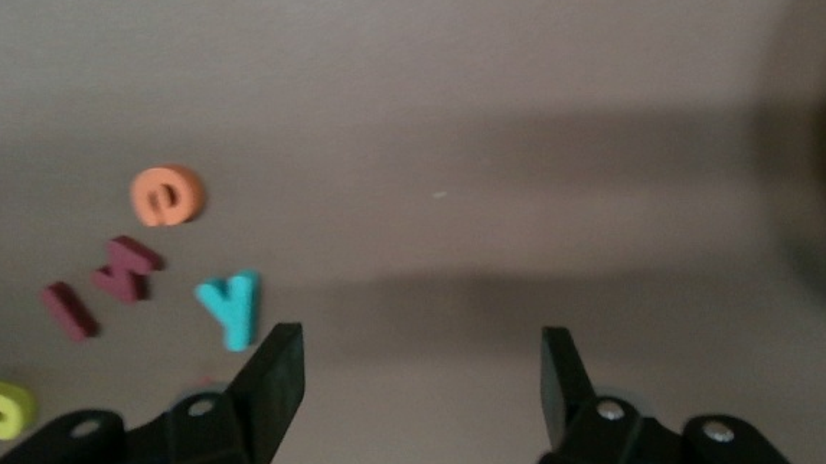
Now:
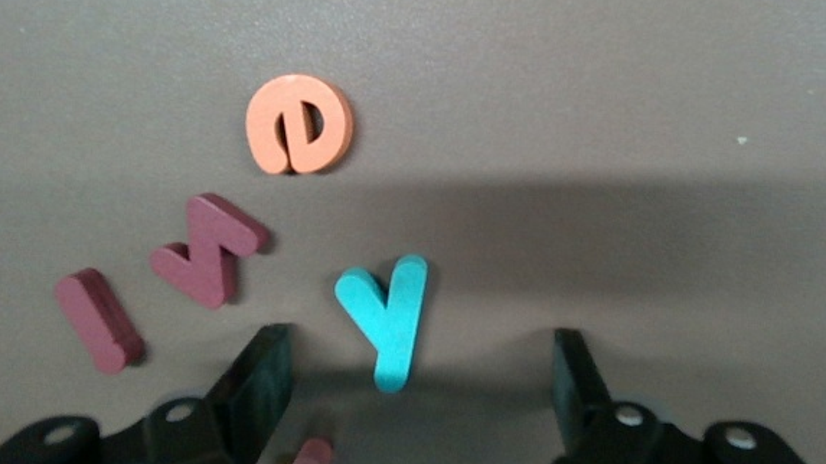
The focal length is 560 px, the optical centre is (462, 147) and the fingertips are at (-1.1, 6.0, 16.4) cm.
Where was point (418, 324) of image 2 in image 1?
[250, 310]
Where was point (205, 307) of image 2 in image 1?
[125, 303]
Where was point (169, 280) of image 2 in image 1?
[103, 288]
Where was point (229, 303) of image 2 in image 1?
[138, 299]
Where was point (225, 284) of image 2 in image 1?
[134, 289]
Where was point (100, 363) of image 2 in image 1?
[70, 337]
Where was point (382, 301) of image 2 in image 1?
[224, 298]
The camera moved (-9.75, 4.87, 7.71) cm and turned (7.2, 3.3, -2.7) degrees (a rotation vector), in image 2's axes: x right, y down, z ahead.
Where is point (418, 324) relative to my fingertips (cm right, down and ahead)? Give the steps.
Same point in image 1: (250, 310)
Lens distortion: small
Corrected for the turn = (250, 310) rotated by (-7.2, -3.3, 2.7) degrees = (192, 383)
Disparity in x = 192 - 418 = -226 px
Pixels from centre = 192 - 462 = -270 px
Depth = (focal length · move right - pixels from centre · move ahead) / disparity = (560 · (-9.75) - (-270) · 7.71) / (-226) = (-5460 - (-2081.7)) / (-226) = -3378.3 / (-226) = 14.9 cm
Right of the camera = (x - centre x) · depth / focal length = (418 - 462) · 14.9 / 560 = -1.2 cm
Down from the camera = (y - centre y) · depth / focal length = (324 - 147) · 14.9 / 560 = 4.7 cm
From the fingertips = (right, down, depth) - fingertips = (-1.2, 4.7, 14.9) - (-1.1, 6.0, 16.4) = (-0.1, -1.3, -1.5) cm
Between the fingers? maybe
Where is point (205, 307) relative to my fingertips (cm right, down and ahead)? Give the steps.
Same point in image 1: (125, 303)
Lens distortion: small
Corrected for the turn = (125, 303) rotated by (-7.2, -3.3, 2.7) degrees = (54, 371)
Disparity in x = 54 - 205 = -151 px
Pixels from centre = 54 - 462 = -408 px
Depth = (focal length · move right - pixels from centre · move ahead) / disparity = (560 · (-9.75) - (-408) · 7.71) / (-151) = (-5460 - (-3145.68)) / (-151) = -2314.32 / (-151) = 15.3 cm
Right of the camera = (x - centre x) · depth / focal length = (205 - 462) · 15.3 / 560 = -7.0 cm
Down from the camera = (y - centre y) · depth / focal length = (307 - 147) · 15.3 / 560 = 4.4 cm
From the fingertips = (right, down, depth) - fingertips = (-7.0, 4.4, 15.3) - (-1.1, 6.0, 16.4) = (-5.9, -1.6, -1.1) cm
Between the fingers? no
